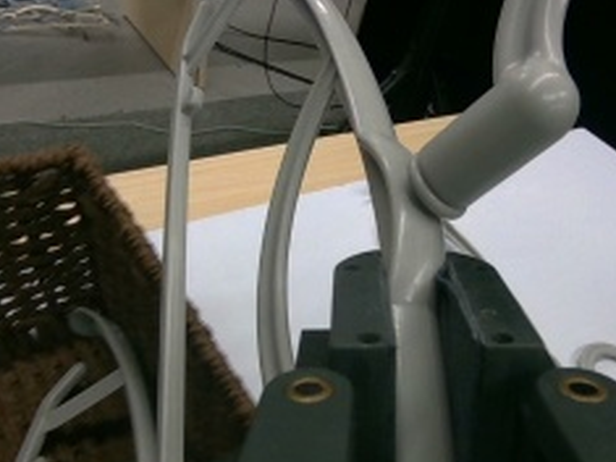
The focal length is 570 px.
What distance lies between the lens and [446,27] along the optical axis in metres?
1.531

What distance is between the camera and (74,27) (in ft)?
6.668

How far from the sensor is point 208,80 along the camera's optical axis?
194.9 centimetres

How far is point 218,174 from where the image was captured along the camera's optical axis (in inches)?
21.07

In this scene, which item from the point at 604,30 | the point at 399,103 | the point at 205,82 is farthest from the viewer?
the point at 205,82

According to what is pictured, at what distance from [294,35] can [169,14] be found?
57.6 cm

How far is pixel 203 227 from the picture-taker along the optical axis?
448 mm

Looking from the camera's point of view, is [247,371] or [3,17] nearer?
[247,371]

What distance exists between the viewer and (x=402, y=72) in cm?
162.6

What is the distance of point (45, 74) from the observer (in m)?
1.798

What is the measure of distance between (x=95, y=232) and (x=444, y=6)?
4.596 feet

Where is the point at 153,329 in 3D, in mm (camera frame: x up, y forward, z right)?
(-46, 270, -71)

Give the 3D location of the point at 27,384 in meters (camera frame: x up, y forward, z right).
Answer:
(-0.084, 0.319, -0.151)

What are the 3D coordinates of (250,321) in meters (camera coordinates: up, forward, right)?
(-0.061, 0.387, -0.038)

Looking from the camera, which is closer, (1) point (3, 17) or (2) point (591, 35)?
(2) point (591, 35)

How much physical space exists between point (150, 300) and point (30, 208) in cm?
8.9

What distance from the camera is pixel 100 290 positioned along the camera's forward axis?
0.340 meters

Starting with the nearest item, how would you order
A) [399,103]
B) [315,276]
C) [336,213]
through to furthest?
[315,276], [336,213], [399,103]

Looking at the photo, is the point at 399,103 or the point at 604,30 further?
the point at 399,103

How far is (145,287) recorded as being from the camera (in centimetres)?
26.1

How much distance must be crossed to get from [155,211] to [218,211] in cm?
5.1

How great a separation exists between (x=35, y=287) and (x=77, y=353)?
4.4cm

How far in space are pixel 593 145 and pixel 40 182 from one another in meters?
0.640
